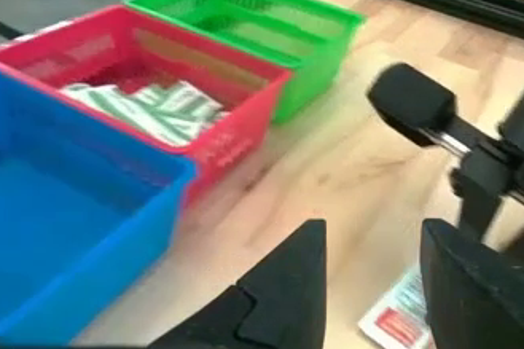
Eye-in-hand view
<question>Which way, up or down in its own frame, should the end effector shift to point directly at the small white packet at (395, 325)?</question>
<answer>Down</answer>
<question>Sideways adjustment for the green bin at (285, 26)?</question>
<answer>50 mm left</answer>
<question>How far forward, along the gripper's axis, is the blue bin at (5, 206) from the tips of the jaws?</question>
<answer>Approximately 158 mm</answer>
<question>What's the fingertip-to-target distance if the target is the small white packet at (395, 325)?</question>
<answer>Approximately 166 mm</answer>
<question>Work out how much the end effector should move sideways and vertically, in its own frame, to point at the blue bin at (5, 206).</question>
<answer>189 mm left and 66 mm down</answer>
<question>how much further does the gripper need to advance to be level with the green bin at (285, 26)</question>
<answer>Approximately 361 mm</answer>
